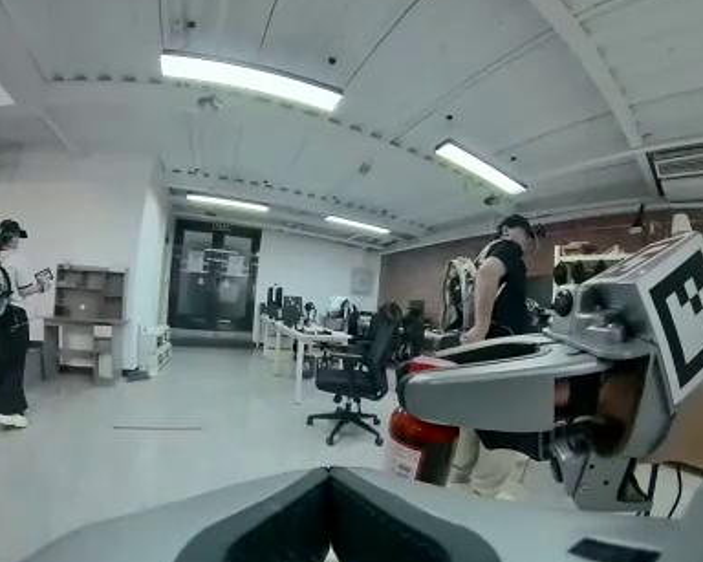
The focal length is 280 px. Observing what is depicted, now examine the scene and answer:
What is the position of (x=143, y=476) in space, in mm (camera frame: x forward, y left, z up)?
(1122, 1230, -1120)

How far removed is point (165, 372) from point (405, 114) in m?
4.13

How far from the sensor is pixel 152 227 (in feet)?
11.41

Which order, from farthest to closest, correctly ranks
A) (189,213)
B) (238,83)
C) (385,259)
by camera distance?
(385,259) > (189,213) > (238,83)

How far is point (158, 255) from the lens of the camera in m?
3.92

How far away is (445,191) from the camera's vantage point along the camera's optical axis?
397.9 centimetres

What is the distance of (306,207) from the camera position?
4.64m

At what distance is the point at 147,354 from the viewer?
303.1 centimetres

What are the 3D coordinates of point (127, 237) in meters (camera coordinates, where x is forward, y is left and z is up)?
(2.832, 2.724, 0.629)

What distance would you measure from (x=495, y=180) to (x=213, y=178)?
153.62 inches

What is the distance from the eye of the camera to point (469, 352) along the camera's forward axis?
187mm

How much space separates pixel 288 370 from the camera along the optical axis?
3980 millimetres

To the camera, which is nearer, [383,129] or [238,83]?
[238,83]

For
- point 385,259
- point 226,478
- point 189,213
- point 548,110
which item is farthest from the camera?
point 385,259

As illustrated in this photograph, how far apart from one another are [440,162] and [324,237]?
2603mm

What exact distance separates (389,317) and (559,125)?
8.082ft

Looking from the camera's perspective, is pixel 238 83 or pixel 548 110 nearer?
pixel 238 83

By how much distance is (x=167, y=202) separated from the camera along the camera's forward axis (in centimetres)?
419.4

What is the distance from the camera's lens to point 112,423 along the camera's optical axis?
1574 millimetres

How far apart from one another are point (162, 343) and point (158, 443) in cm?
236.0

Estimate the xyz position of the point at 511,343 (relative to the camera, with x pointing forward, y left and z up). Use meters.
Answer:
(0.177, -0.113, -0.041)

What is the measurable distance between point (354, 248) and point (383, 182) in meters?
1.71

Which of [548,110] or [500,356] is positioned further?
[548,110]
